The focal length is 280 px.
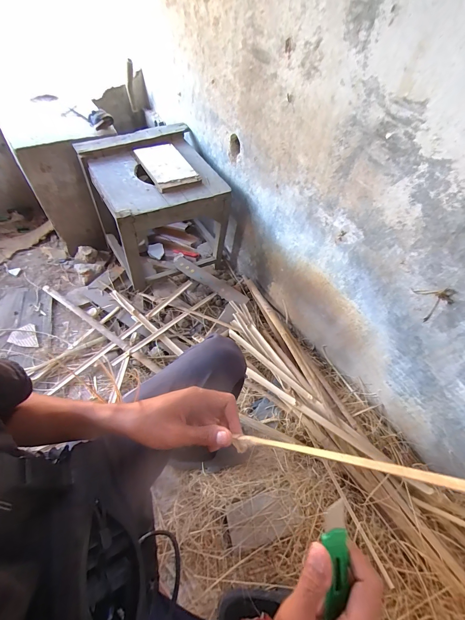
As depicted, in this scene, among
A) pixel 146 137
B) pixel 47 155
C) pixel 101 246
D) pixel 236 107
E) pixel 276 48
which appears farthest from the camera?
pixel 101 246

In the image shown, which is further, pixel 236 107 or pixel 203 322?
pixel 203 322

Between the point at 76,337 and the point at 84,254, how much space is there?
0.420 metres

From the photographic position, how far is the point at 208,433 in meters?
0.315

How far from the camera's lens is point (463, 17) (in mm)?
412

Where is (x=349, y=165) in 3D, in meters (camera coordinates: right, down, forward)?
(0.280, -0.346, 0.662)

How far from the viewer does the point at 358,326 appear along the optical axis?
860 mm

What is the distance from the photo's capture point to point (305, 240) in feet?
2.899

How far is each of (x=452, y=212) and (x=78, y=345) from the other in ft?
3.790

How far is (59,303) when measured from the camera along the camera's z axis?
3.597ft

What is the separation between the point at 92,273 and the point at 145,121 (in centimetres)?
84.5

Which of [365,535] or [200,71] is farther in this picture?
[200,71]

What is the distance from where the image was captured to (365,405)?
920 millimetres

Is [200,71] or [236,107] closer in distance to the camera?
[236,107]

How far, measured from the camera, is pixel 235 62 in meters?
0.817

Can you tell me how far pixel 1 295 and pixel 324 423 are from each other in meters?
1.322

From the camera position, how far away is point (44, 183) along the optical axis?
43.47 inches

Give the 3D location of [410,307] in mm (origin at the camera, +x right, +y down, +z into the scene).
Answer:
(440, -5, 682)

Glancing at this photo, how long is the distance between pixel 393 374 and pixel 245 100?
938mm

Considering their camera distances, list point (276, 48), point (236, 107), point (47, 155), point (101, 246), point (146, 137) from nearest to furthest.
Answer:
point (276, 48) → point (236, 107) → point (47, 155) → point (146, 137) → point (101, 246)

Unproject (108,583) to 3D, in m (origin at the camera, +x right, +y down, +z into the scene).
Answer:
(-0.135, 0.298, 0.301)

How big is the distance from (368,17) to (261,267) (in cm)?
77.1

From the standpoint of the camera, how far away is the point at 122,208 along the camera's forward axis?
35.15 inches
